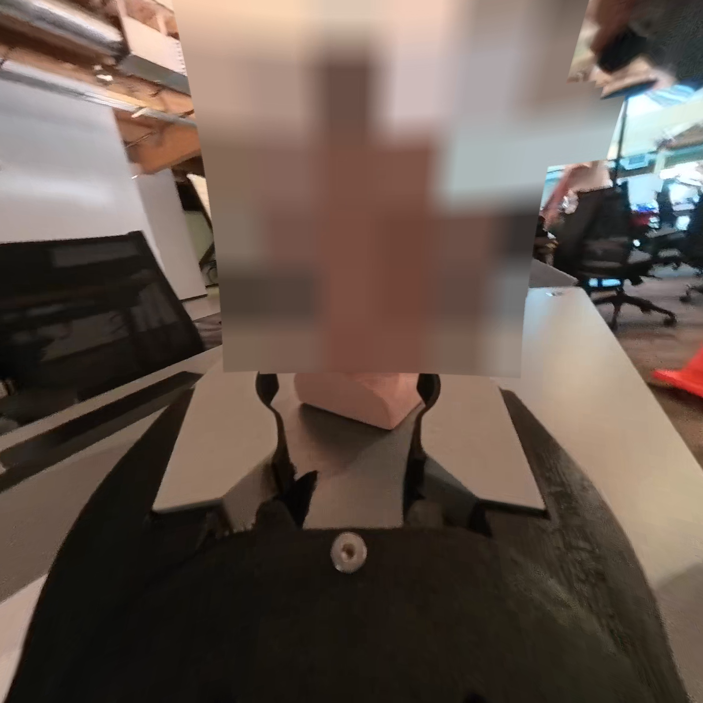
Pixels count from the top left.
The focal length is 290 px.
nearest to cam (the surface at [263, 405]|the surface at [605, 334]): surface at [263, 405]
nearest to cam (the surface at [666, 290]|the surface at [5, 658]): surface at [5, 658]
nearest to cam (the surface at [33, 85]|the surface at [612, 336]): surface at [612, 336]
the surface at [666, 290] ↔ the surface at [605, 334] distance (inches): 153
